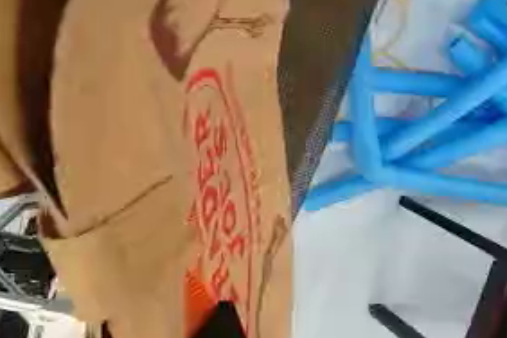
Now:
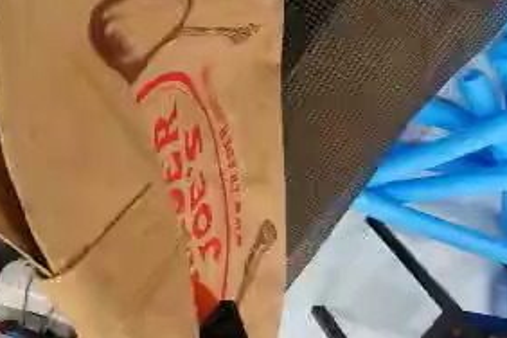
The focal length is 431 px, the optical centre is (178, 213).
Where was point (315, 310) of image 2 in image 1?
[373, 308]
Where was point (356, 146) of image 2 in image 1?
[333, 36]
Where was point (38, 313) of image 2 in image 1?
hidden
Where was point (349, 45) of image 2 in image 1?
out of view
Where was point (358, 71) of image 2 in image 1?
out of view
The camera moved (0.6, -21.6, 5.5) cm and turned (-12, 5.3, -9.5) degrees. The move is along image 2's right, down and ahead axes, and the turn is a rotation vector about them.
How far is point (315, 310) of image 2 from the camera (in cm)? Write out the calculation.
Same point in image 1: (373, 308)
Lens distortion: small
With the camera's turn undone = (373, 308) rotated by (12, -5.3, 9.5) degrees = (312, 240)
Shift in y = 240 - 310 = -70 px
Pixels from centre = 240 - 213 = 27 px
Depth = (focal length * move down - pixels from centre * move ahead) / shift = (431 * (-21.6) - 27 * 5.5) / (-70) = (-9309.6 - 148.5) / (-70) = -9458.1 / (-70) = 135.1 cm
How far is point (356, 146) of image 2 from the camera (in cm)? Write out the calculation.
Same point in image 1: (333, 36)
Lens distortion: small
With the camera's turn undone = (333, 36) rotated by (12, -5.3, 9.5) degrees = (340, -44)
Shift in y = -44 - 146 = -190 px
Pixels from centre = -44 - 213 = -257 px
Depth = (focal length * move down - pixels from centre * move ahead) / shift = (431 * (-21.6) - (-257) * 5.5) / (-190) = (-9309.6 - (-1413.5)) / (-190) = -7896.1 / (-190) = 41.6 cm
